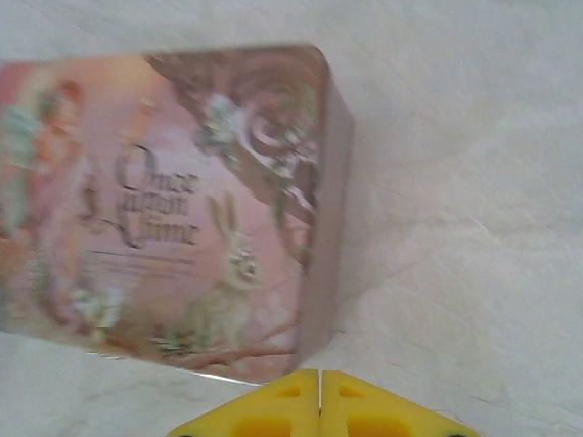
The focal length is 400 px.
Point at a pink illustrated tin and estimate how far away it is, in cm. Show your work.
Position in the image: (169, 185)
Opposite edges: (171, 53), (171, 365)
Apparent span = 365 - 53 = 312 px
Actual span ≈ 17.7 cm
Depth = focal length · actual span / apparent span = 400 · 17.7 / 312 = 22.7 cm
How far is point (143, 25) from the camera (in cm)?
34.7
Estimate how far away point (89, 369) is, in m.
0.337
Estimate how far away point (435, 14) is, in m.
0.274
